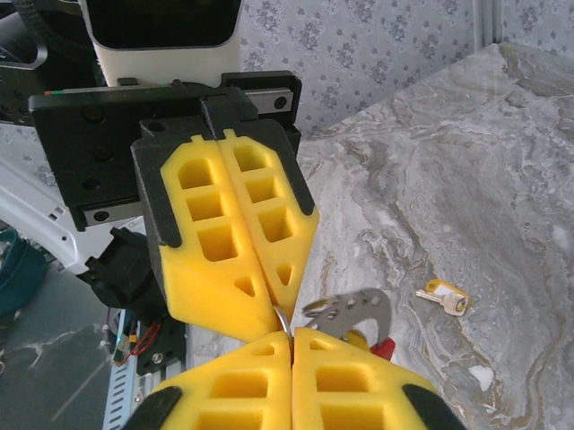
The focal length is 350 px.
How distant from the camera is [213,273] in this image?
95 mm

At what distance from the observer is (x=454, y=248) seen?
0.414m

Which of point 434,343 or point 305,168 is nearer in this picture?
point 434,343

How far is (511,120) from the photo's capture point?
1.719 ft

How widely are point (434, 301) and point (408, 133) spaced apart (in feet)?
1.071

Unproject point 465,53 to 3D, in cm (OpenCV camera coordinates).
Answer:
(38.6, -35.4, 75.7)

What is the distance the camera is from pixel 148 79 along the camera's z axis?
0.122 m

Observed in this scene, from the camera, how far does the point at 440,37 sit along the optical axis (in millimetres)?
722

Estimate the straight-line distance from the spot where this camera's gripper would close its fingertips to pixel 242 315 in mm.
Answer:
16

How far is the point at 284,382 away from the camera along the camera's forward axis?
6.5cm

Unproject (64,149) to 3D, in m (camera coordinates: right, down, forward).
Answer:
(-0.074, -0.022, 0.115)

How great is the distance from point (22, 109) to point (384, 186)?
0.446m

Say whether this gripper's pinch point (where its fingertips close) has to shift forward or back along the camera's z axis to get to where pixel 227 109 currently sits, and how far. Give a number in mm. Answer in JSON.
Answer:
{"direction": "forward", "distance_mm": 29}

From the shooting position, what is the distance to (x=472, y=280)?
0.378 metres

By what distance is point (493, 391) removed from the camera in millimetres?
302

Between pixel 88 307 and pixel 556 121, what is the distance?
79.5cm

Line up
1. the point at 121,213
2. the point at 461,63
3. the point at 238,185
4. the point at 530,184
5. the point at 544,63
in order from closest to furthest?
the point at 238,185
the point at 121,213
the point at 530,184
the point at 544,63
the point at 461,63

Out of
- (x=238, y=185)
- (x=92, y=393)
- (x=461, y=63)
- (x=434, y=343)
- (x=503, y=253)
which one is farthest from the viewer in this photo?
(x=461, y=63)

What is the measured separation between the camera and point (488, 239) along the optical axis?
1.326 ft

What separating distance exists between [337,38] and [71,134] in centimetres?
66.3

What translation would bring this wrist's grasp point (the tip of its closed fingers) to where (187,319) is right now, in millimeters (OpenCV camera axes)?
(-32, -4, 13)

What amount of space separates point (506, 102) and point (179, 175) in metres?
0.614

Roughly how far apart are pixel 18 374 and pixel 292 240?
679 millimetres

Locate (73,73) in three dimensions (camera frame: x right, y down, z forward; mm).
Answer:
(-126, -84, 204)

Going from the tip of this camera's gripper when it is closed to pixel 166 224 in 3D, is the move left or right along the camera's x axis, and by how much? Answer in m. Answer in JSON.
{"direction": "left", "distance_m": 0.035}

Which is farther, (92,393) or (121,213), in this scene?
(92,393)
